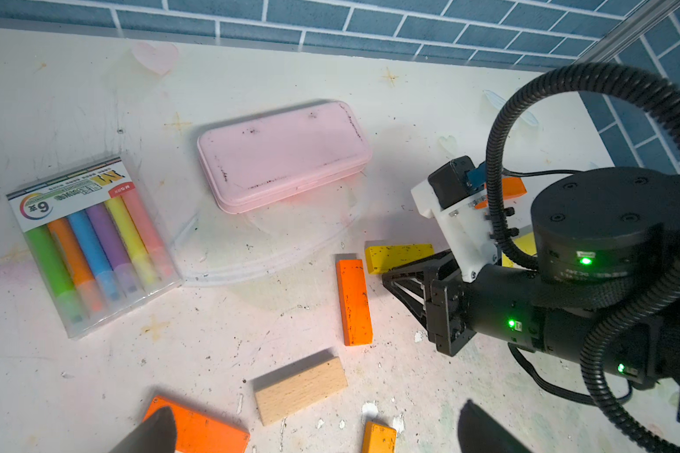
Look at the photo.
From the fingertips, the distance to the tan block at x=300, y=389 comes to 20.3 cm.
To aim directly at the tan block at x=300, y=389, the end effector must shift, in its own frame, down.
